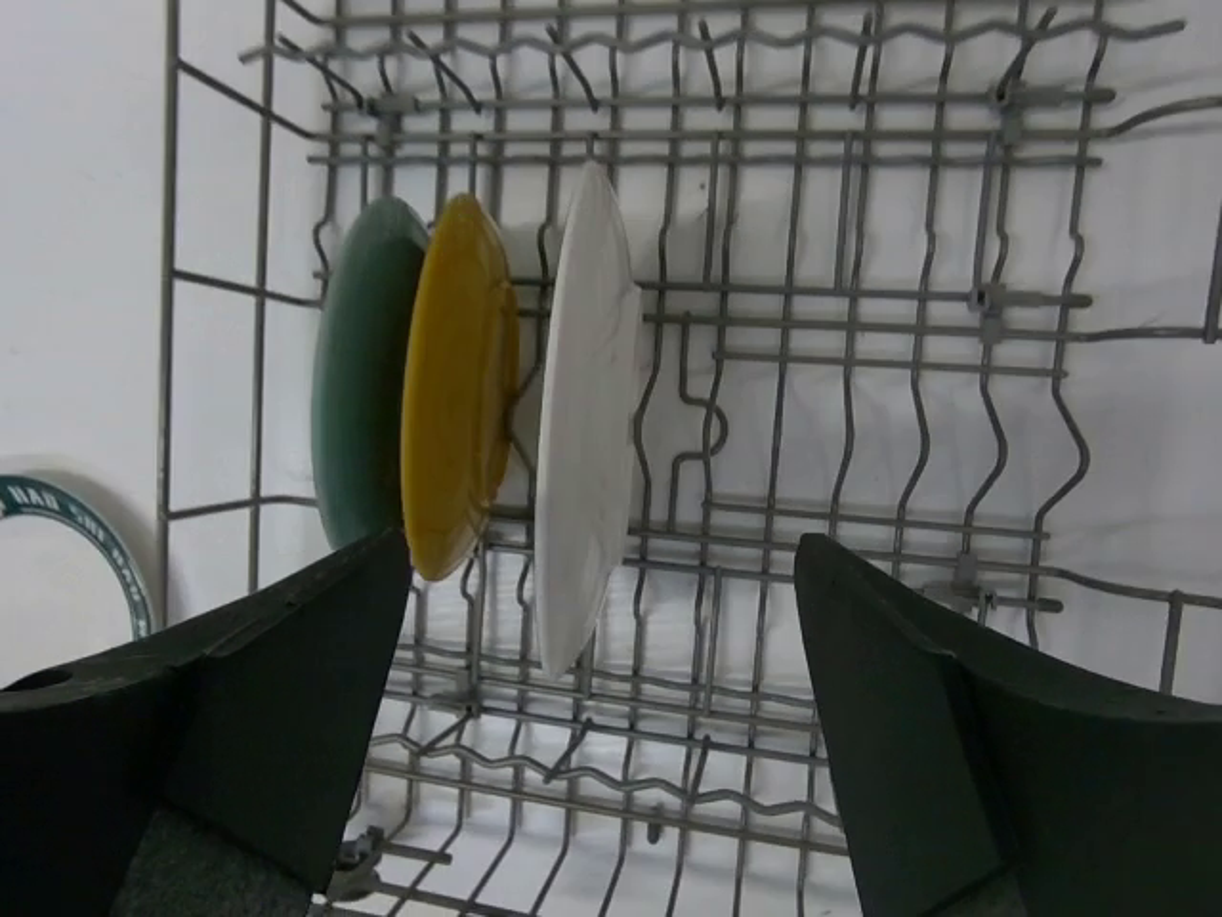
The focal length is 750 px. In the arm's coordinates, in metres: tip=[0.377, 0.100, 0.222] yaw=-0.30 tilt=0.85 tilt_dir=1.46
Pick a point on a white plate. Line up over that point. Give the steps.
White plate: pixel (587, 457)
Spot straight below the gripper: (711, 476)
Error right in the image ≈ -0.021 m
Error up in the image ≈ 0.014 m
Image right, in the arm's axes = (cos(yaw), sin(yaw)) = (cos(-0.30), sin(-0.30)) = (0.955, -0.296)
Image up, in the arm's axes = (-sin(yaw), cos(yaw)) = (0.296, 0.955)
Move = error right * image right + error up * image up = -0.021 * (0.955, -0.296) + 0.014 * (0.296, 0.955) = (-0.016, 0.020) m
Goal = tip + move = (0.377, 0.100) + (-0.016, 0.020) = (0.361, 0.120) m
Distance to move = sqrt((-0.016)^2 + 0.020^2) = 0.026 m
Lined up before the move (within 0.02 m)? 0.026 >= 0.02, so no
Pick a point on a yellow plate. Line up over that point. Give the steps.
Yellow plate: pixel (461, 386)
Spot straight below the gripper: (711, 476)
Error right in the image ≈ -0.068 m
Error up in the image ≈ 0.037 m
Image right, in the arm's axes = (cos(yaw), sin(yaw)) = (cos(-0.30), sin(-0.30)) = (0.955, -0.296)
Image up, in the arm's axes = (-sin(yaw), cos(yaw)) = (0.296, 0.955)
Move = error right * image right + error up * image up = -0.068 * (0.955, -0.296) + 0.037 * (0.296, 0.955) = (-0.054, 0.055) m
Goal = tip + move = (0.377, 0.100) + (-0.054, 0.055) = (0.323, 0.155) m
Distance to move = sqrt((-0.054)^2 + 0.055^2) = 0.077 m
Lined up before the move (within 0.02 m)? 0.077 >= 0.02, so no
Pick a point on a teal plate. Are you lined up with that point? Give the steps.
Teal plate: pixel (371, 291)
Spot straight below the gripper: (711, 476)
Error right in the image ≈ -0.095 m
Error up in the image ≈ 0.067 m
Image right, in the arm's axes = (cos(yaw), sin(yaw)) = (cos(-0.30), sin(-0.30)) = (0.955, -0.296)
Image up, in the arm's axes = (-sin(yaw), cos(yaw)) = (0.296, 0.955)
Move = error right * image right + error up * image up = -0.095 * (0.955, -0.296) + 0.067 * (0.296, 0.955) = (-0.071, 0.092) m
Goal = tip + move = (0.377, 0.100) + (-0.071, 0.092) = (0.306, 0.192) m
Distance to move = sqrt((-0.071)^2 + 0.092^2) = 0.116 m
Lined up (within 0.02 m)? 0.116 >= 0.02, so no
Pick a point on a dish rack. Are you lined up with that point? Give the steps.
Dish rack: pixel (652, 778)
Spot straight below the gripper: (711, 476)
Error right in the image ≈ -0.028 m
Error up in the image ≈ -0.148 m
Image right, in the arm's axes = (cos(yaw), sin(yaw)) = (cos(-0.30), sin(-0.30)) = (0.955, -0.296)
Image up, in the arm's axes = (-sin(yaw), cos(yaw)) = (0.296, 0.955)
Move = error right * image right + error up * image up = -0.028 * (0.955, -0.296) + (-0.148) * (0.296, 0.955) = (-0.071, -0.133) m
Goal = tip + move = (0.377, 0.100) + (-0.071, -0.133) = (0.306, -0.033) m
Distance to move = sqrt((-0.071)^2 + (-0.133)^2) = 0.151 m
Lined up (within 0.02 m)? 0.151 >= 0.02, so no
